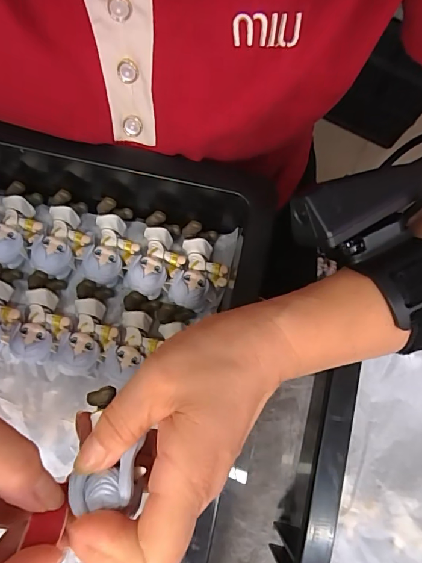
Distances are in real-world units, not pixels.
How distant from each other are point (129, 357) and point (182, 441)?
0.393ft

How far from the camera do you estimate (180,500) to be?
0.14 metres

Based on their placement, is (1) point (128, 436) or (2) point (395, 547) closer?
(1) point (128, 436)

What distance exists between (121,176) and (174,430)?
0.21 meters

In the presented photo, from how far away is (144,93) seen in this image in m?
0.24

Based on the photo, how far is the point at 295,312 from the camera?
7.35 inches

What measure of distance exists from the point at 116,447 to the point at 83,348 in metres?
0.11

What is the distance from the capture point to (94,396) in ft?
0.68

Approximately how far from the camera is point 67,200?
12.01 inches

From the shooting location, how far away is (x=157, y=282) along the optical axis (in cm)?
27.9

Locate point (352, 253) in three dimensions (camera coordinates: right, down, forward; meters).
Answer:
(0.072, -0.014, 0.209)

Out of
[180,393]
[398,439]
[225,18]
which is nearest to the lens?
[180,393]

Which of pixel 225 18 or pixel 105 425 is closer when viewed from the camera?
pixel 105 425

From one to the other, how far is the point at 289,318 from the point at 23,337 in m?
0.18

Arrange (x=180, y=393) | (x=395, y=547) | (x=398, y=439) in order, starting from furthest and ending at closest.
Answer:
(x=398, y=439)
(x=395, y=547)
(x=180, y=393)

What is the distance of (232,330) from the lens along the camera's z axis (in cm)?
17.8

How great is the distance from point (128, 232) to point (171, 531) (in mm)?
217

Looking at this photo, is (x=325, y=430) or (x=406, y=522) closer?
(x=325, y=430)

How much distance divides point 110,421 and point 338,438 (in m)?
0.13

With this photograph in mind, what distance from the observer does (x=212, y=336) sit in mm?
175

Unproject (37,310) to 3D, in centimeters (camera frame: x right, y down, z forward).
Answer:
(-11.9, 2.0, 27.4)

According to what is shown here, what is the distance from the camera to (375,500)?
27.3cm

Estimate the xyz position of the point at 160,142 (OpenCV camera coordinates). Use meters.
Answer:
(-0.032, -0.087, 0.257)
